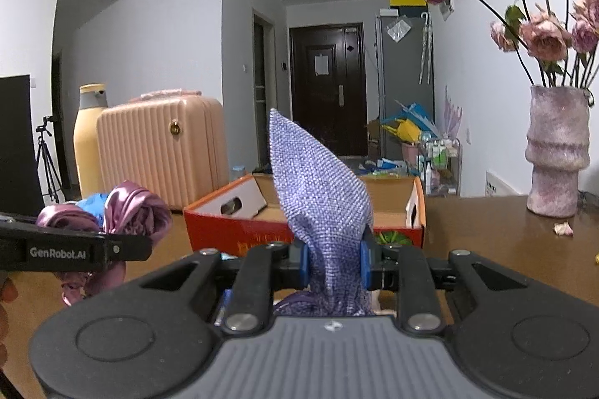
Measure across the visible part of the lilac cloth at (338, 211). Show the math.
Real span ≈ 3.4 cm
Opposite edges: (284, 213), (371, 211)
Apparent span = √((371 - 284)² + (213 - 211)²) = 87 px
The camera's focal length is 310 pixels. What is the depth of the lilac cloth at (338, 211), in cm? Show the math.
Depth = focal length · real span / apparent span = 310 · 3.4 / 87 = 12.1 cm
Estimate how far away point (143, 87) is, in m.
2.800
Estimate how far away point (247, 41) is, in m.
3.268
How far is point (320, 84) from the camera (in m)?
4.831
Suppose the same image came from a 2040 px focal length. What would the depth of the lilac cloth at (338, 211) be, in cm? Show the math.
Depth = focal length · real span / apparent span = 2040 · 3.4 / 87 = 79.7 cm
